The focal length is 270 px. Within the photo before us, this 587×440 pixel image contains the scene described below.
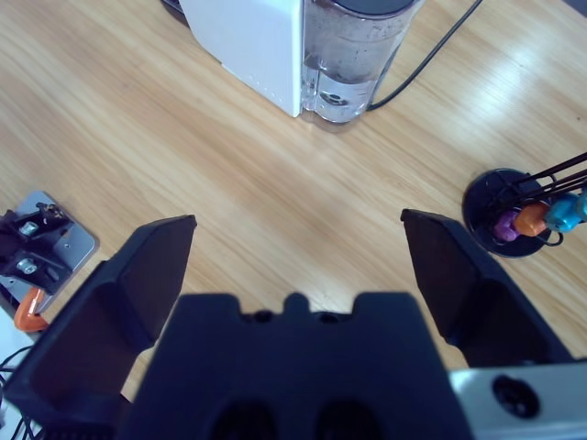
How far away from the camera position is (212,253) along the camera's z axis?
12.76 inches

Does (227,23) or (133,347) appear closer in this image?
(133,347)

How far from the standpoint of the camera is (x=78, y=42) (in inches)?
14.40

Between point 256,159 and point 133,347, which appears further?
point 256,159

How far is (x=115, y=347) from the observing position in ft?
0.246

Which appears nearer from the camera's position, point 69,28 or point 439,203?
point 439,203

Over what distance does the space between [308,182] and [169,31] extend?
0.945 ft

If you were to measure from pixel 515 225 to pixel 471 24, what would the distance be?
0.303 meters

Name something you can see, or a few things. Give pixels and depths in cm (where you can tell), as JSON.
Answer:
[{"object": "black cable", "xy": [432, 55]}, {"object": "distance", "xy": [299, 235], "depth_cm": 32.9}]

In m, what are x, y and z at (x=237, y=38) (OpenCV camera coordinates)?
(-0.067, -0.206, 0.288)

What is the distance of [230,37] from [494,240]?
0.377 metres

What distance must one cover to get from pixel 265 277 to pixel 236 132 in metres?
0.187

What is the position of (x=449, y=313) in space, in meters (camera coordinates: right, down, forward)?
(0.047, 0.026, 0.086)

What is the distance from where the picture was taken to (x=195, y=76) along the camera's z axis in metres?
0.359

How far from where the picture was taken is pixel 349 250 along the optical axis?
1.074 ft

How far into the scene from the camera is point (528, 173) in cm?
33.6

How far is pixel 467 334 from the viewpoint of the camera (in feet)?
0.272

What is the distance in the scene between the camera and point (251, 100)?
1.165 feet
